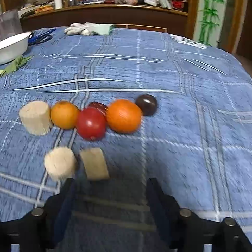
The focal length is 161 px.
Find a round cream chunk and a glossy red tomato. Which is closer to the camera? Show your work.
Round cream chunk: pixel (60, 163), depth ~ 12.4 cm
Glossy red tomato: pixel (91, 123), depth ~ 14.6 cm
Comparison: 12.4 < 14.6
Closer to the camera: round cream chunk
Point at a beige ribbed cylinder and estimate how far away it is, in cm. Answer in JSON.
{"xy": [35, 121], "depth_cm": 15.0}
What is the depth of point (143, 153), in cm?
14.9
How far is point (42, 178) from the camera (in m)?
0.133
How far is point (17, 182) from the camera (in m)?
0.129
